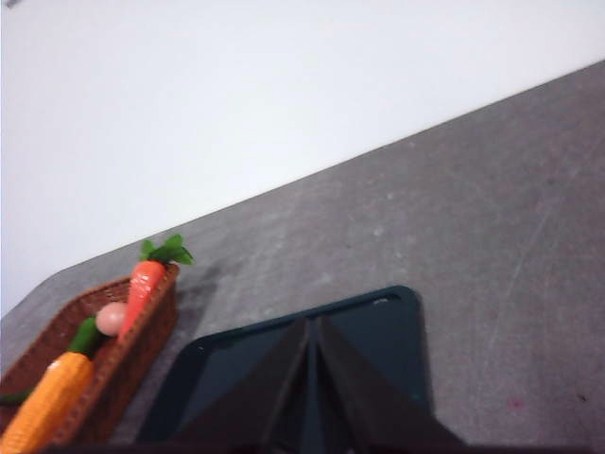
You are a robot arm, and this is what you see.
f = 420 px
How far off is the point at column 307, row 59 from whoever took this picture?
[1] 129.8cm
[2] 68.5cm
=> 2
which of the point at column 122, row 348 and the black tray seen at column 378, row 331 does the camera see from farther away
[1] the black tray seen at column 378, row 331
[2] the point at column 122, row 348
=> 2
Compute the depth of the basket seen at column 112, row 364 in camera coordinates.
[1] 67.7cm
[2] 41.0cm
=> 2
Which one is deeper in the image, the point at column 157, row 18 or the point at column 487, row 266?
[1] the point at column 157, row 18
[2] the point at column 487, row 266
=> 1
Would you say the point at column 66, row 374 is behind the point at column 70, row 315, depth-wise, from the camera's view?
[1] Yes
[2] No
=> 2
